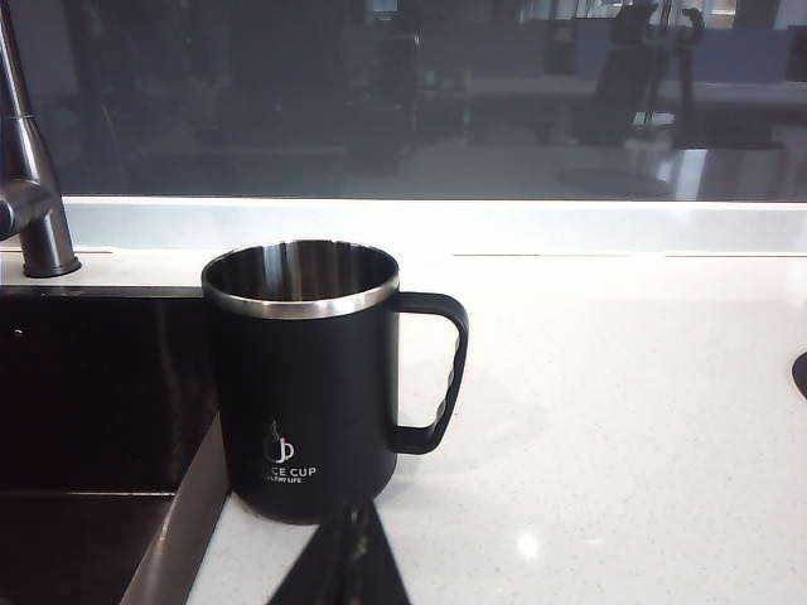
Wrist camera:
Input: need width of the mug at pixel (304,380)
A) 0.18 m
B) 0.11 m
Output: B
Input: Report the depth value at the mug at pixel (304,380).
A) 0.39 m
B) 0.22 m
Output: B
